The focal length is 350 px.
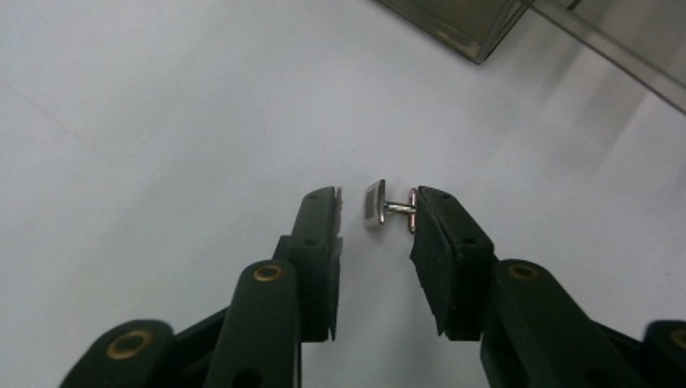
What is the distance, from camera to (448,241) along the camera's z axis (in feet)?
0.26

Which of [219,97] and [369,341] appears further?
[219,97]

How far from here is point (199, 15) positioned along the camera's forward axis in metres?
0.16

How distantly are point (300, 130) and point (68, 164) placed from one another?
0.10 meters

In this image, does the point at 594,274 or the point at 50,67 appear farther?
the point at 50,67

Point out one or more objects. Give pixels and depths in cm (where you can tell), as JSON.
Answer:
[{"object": "small metal stud", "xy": [387, 207]}, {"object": "smoky clear plastic box", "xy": [470, 25]}, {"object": "worktop", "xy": [162, 122], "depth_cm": 14.8}]

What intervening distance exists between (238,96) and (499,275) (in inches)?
4.89

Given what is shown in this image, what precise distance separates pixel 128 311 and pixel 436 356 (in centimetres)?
11.7

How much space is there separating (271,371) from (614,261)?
0.14 m

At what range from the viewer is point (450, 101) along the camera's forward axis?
145mm

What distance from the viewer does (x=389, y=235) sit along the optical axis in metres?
0.14

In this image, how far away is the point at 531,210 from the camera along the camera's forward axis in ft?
0.44

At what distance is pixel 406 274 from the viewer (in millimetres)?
132

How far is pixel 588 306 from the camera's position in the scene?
0.13 metres

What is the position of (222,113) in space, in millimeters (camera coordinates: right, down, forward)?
(-51, -34, 148)

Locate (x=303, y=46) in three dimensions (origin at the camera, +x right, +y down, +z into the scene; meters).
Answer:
(-0.017, -0.065, 0.152)

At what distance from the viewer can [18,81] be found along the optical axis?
0.15m

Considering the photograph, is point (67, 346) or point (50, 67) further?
point (50, 67)
